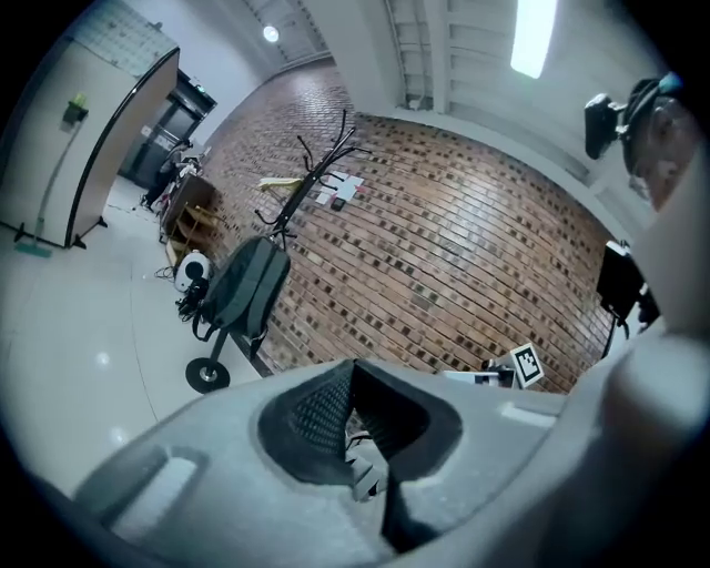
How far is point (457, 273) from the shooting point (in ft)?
2.823

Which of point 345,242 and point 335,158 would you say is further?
point 345,242

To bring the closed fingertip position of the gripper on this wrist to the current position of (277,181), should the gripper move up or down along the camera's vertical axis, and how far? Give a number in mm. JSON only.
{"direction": "up", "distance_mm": 485}

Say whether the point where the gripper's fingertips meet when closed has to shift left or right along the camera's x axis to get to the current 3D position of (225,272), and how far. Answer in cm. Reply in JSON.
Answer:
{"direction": "left", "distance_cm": 51.7}

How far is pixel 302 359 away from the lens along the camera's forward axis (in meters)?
1.051

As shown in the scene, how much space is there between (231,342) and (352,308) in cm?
115.0

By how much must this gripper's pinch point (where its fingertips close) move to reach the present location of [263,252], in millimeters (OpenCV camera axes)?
(-394, -182, 531)

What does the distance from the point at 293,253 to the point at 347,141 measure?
3.680 ft

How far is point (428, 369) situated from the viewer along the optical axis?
0.828m

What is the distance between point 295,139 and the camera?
4.804 feet

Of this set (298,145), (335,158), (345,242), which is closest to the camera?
(335,158)

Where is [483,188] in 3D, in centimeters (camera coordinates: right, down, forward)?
(84.7, -63.6, 86.9)

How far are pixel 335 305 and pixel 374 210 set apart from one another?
677mm

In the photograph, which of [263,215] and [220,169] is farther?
[220,169]

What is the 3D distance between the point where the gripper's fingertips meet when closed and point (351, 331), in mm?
909

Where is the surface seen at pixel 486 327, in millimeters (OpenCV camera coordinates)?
(720, 248, 772)

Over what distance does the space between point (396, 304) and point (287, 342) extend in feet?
2.597

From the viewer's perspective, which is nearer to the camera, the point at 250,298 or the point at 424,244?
the point at 250,298

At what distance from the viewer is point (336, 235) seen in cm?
110.8

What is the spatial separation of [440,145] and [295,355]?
74.58 inches

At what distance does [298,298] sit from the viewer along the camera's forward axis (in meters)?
1.122

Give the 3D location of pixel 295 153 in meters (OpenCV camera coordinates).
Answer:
(-0.617, -1.328, 1.408)

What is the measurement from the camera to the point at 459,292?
33.20 inches

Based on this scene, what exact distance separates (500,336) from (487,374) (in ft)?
2.736

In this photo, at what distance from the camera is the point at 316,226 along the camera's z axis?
45.97 inches

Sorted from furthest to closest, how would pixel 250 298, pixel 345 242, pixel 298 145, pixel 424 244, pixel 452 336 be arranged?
1. pixel 298 145
2. pixel 345 242
3. pixel 424 244
4. pixel 452 336
5. pixel 250 298

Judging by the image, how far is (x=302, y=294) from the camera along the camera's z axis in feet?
3.673
